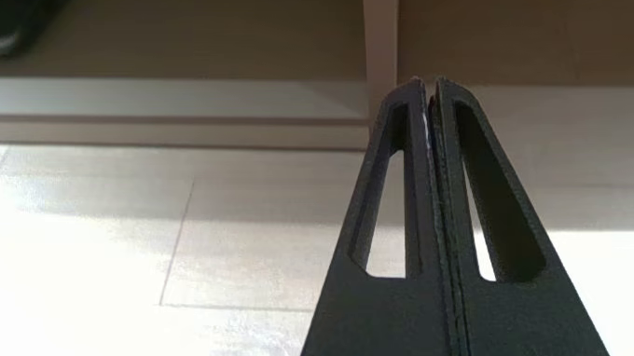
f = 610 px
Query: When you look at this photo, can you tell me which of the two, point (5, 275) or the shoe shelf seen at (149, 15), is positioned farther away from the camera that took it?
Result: shoe shelf seen at (149, 15)
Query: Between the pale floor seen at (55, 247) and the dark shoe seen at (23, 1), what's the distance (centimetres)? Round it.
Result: 40
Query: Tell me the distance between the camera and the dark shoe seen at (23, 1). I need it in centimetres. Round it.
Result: 99
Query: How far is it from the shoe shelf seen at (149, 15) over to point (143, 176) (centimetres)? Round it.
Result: 29
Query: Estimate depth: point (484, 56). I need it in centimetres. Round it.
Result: 100
